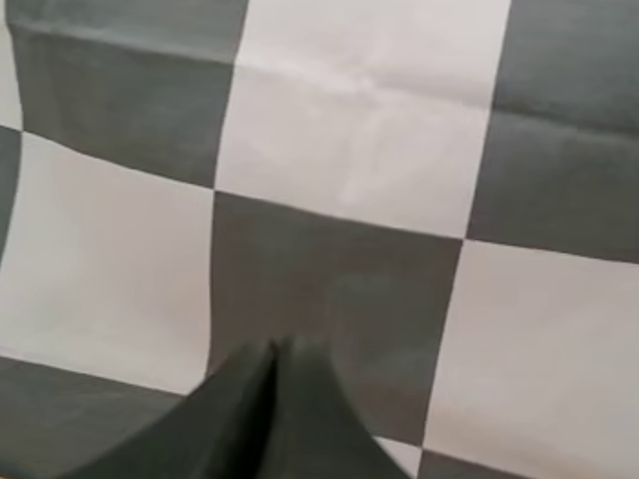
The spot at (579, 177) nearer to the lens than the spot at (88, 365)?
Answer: yep
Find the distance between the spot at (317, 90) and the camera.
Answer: 16.4 in
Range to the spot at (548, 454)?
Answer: 17.7 in
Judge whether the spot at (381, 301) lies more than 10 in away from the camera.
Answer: yep
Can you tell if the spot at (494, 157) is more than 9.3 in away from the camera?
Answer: yep
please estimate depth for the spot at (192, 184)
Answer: 17.6 in
